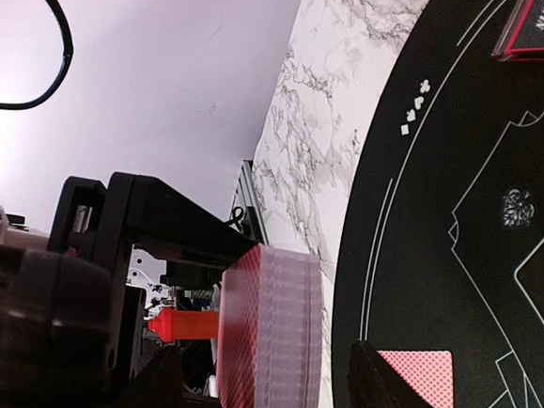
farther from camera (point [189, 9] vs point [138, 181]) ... point [189, 9]
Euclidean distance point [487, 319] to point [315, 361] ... 10.7 cm
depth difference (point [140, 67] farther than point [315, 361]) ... 38.9 cm
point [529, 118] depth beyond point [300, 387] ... 3.6 cm
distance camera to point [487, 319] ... 12.9 cm
